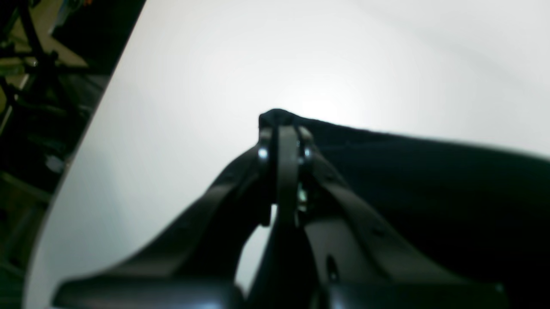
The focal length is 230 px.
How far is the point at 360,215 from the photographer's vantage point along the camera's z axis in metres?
0.07

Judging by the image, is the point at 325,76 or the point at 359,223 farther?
the point at 325,76

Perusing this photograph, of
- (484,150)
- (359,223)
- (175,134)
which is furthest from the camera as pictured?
(175,134)

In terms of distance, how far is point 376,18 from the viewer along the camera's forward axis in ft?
0.90

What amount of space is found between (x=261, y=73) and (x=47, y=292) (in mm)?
363

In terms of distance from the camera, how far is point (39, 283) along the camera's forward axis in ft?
0.89

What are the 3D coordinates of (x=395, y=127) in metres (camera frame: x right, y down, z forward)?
(0.114, -0.029, 0.230)

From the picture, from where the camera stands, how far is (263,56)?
296mm

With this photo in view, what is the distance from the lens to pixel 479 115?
215 mm

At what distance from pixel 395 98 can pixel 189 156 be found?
0.782ft

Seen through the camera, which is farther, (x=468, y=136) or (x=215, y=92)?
(x=215, y=92)

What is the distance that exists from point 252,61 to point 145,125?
0.537 feet

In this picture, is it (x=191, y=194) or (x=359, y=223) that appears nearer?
(x=359, y=223)

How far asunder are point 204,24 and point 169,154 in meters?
0.20

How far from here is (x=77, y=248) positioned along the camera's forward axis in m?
0.28

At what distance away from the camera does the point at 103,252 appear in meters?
0.27

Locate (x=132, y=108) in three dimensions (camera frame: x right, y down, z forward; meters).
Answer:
(-0.201, -0.067, 0.318)

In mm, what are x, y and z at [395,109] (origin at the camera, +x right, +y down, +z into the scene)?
(118, -48, 236)

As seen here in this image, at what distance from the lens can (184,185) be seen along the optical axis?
0.883 feet

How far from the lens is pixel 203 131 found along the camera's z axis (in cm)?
28.3

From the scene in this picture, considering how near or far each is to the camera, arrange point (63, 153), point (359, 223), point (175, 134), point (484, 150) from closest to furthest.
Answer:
point (359, 223) < point (484, 150) < point (175, 134) < point (63, 153)

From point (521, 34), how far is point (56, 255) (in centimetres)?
57.1

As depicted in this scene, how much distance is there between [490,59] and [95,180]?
47.0 cm
